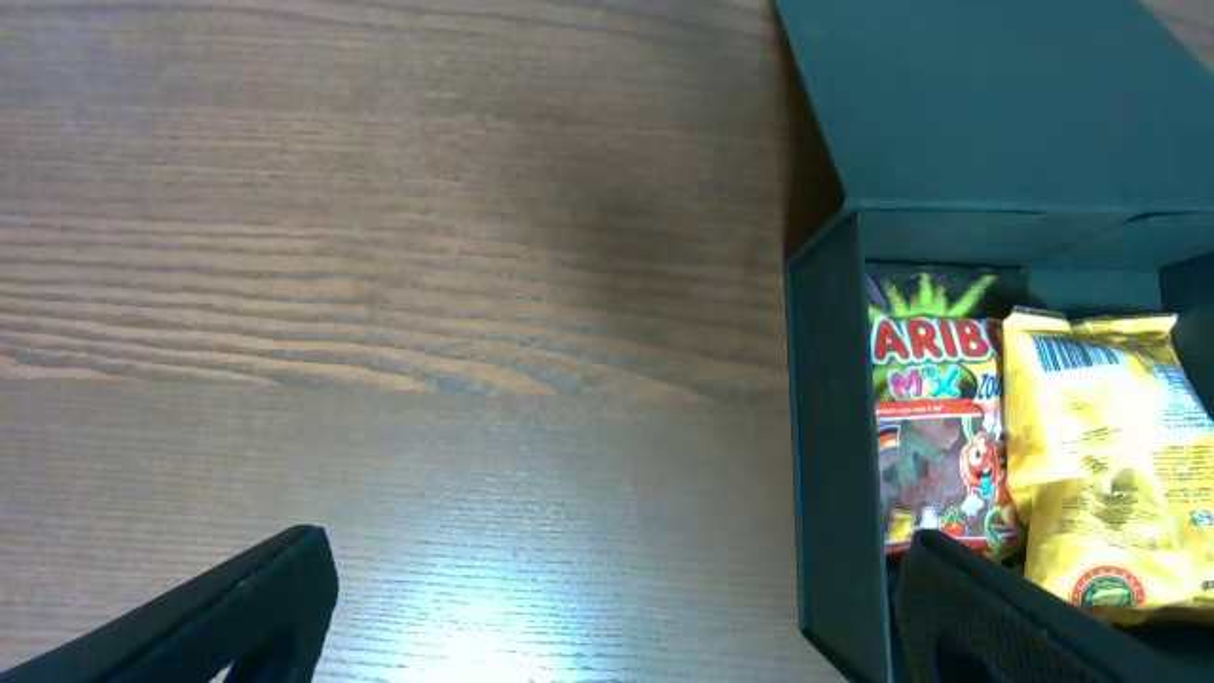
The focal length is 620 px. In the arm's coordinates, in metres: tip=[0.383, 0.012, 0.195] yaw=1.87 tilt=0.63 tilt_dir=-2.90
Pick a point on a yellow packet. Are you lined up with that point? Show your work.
Yellow packet: at (1110, 427)
Going straight down, the gripper lands at: (591, 485)
Error right in the picture ≈ 0.226 m
Error up in the picture ≈ 0.028 m
Picture right, in the arm's axes = (cos(yaw), sin(yaw)) = (cos(1.87), sin(1.87)) = (-0.295, 0.956)
Picture up, in the arm's axes = (-sin(yaw), cos(yaw)) = (-0.956, -0.295)
Move = error right × picture right + error up × picture up = 0.226 × (-0.295, 0.956) + 0.028 × (-0.956, -0.295) = (-0.093, 0.208) m
Goal = tip + move = (0.383, 0.012) + (-0.093, 0.208) = (0.290, 0.220) m
Distance to move = √((-0.093)² + 0.208²) = 0.228 m
Lined up (within 0.02 m)? 0.228 ≥ 0.02, so no
